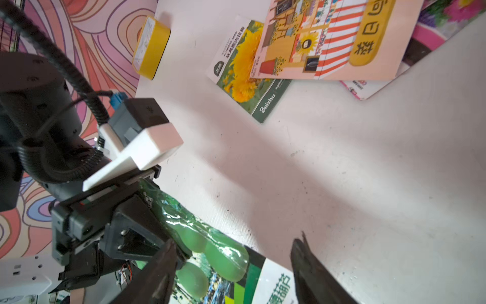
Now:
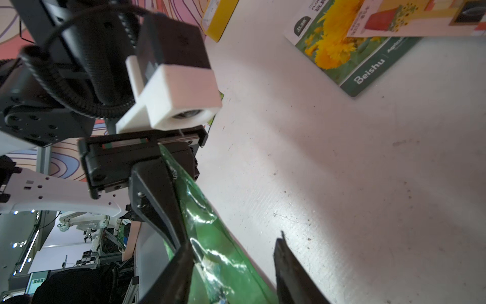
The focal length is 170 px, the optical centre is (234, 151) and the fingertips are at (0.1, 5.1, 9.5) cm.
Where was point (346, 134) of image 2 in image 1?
[262, 152]
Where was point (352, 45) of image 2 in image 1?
[254, 84]
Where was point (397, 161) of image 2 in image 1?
[295, 167]
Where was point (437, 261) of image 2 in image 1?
[328, 235]
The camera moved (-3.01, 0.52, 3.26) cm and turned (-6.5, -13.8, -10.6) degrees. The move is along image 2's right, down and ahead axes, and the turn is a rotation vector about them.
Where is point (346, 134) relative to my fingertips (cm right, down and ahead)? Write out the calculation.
In image 1: (262, 152)
Lens distortion: small
Corrected for the turn = (262, 152) rotated by (6.5, 13.8, 10.6) degrees = (308, 142)
Parallax in x = 308 − 346 = -38 px
Pixels from centre = 308 − 234 = 74 px
Depth = (focal length × move right − pixels from centre × move ahead) / parallax = (170 × (-3.01) − 74 × 3.26) / (-38) = (-511.7 − 241.24) / (-38) = -752.94 / (-38) = 19.8 cm
Right of the camera = (x − centre x) × depth / focal length = (346 − 234) × 19.8 / 170 = 13.0 cm
Down from the camera = (y − centre y) × depth / focal length = (134 − 151) × 19.8 / 170 = -2.0 cm
Offset = (right, down, depth) − fingertips = (13.0, -2.0, 19.8) − (0.1, 5.1, 9.5) = (12.9, -7.1, 10.3) cm
Would closing now pinch that exact spot? no
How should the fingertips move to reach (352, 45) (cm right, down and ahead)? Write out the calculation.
In image 1: (254, 84)
Lens distortion: small
Corrected for the turn = (254, 84) rotated by (6.5, 13.8, 10.6) degrees = (316, 64)
Parallax in x = 316 − 352 = -36 px
Pixels from centre = 316 − 234 = 82 px
Depth = (focal length × move right − pixels from centre × move ahead) / parallax = (170 × (-3.01) − 82 × 3.26) / (-36) = (-511.7 − 267.32) / (-36) = -779.02 / (-36) = 21.6 cm
Right of the camera ≈ 15.0 cm
Down from the camera ≈ -12.6 cm
Offset = (right, down, depth) − fingertips = (15.0, -12.6, 21.6) − (0.1, 5.1, 9.5) = (14.9, -17.7, 12.1) cm
Would closing now pinch that exact spot? no
